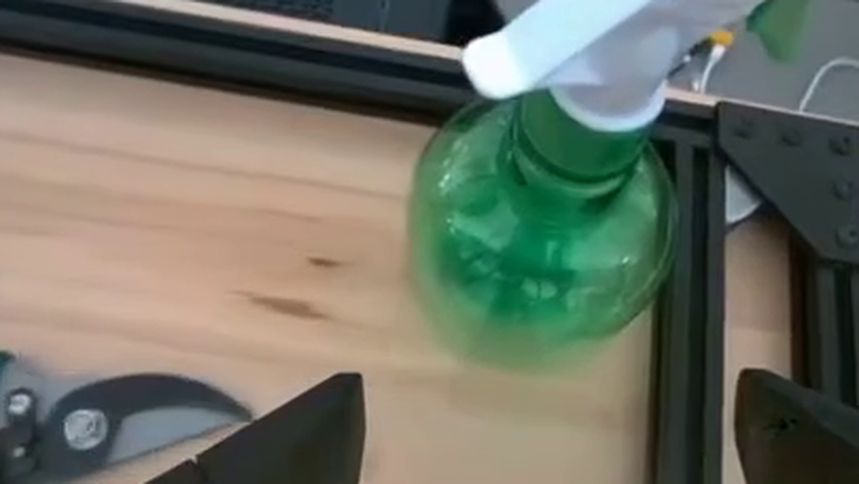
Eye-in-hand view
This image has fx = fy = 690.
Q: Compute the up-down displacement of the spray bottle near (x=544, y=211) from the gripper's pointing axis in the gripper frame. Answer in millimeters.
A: Go 7 millimeters up.
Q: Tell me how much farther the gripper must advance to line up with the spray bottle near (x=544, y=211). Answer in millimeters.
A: 90 millimeters ahead.
